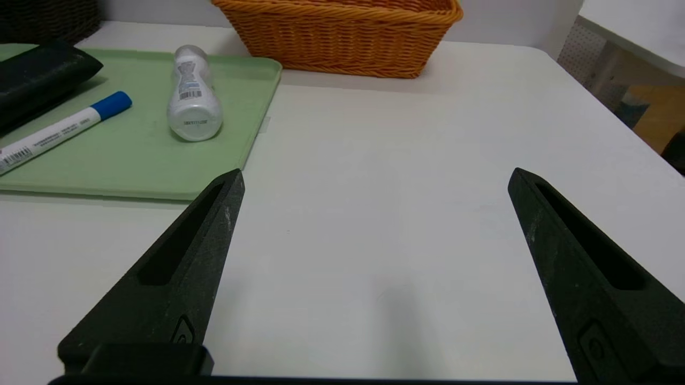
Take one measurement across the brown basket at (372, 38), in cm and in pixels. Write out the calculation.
Actual size ≈ 24.4 cm
Edge pixels: (241, 39), (441, 39)
Size in the image = 441 − 241 = 200 px
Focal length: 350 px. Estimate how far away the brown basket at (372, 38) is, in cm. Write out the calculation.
Depth = focal length × actual size / size in the image = 350 × 24.4 / 200 = 42.7 cm
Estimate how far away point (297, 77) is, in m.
0.441
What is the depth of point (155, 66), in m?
0.440
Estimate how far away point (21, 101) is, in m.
0.316
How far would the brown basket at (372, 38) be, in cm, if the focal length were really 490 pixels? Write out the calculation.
Depth = focal length × actual size / size in the image = 490 × 24.4 / 200 = 59.8 cm
